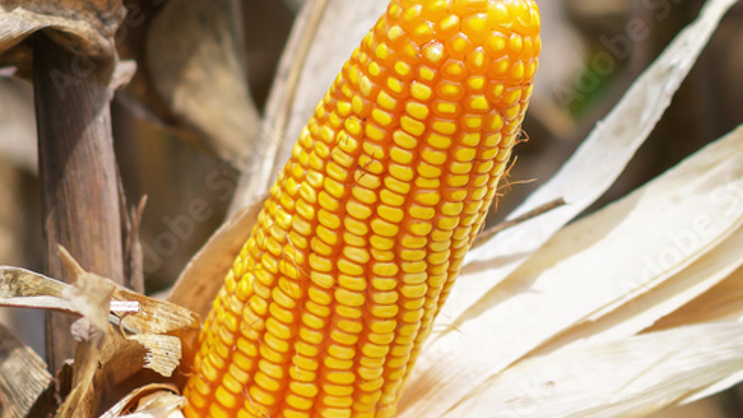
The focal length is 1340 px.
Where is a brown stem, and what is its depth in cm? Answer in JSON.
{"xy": [75, 174], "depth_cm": 36.1}
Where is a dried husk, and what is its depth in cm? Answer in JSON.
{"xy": [516, 403], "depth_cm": 38.2}
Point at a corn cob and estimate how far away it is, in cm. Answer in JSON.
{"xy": [367, 232], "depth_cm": 33.4}
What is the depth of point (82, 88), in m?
0.362
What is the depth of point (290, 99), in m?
0.418
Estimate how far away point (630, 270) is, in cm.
40.6
